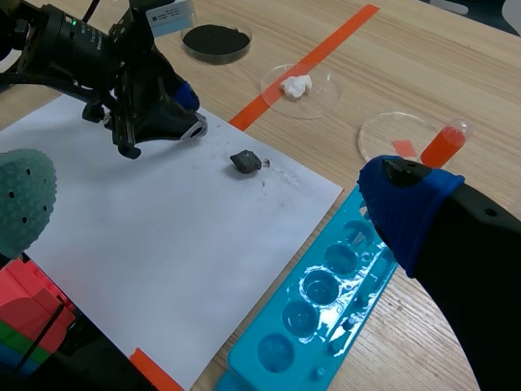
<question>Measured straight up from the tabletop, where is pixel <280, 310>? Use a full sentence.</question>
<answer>Relative to the tabletop, the height of pixel <280, 310> is 3.9 centimetres.</answer>
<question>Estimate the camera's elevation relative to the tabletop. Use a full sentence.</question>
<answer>The lens's height over the tabletop is 29.1 centimetres.</answer>
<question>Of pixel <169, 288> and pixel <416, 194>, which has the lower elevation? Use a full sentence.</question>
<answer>The one that's lower is pixel <169, 288>.</answer>
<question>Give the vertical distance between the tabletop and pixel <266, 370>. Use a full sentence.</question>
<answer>Pixel <266, 370> is 4.0 centimetres above the tabletop.</answer>
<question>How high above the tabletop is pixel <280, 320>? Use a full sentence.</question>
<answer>Measured up from the tabletop, pixel <280, 320> is at 4.0 centimetres.</answer>
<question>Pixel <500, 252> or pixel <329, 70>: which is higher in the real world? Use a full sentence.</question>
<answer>The one that's higher is pixel <500, 252>.</answer>
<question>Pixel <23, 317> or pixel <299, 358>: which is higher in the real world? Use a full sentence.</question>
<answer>The one that's higher is pixel <299, 358>.</answer>
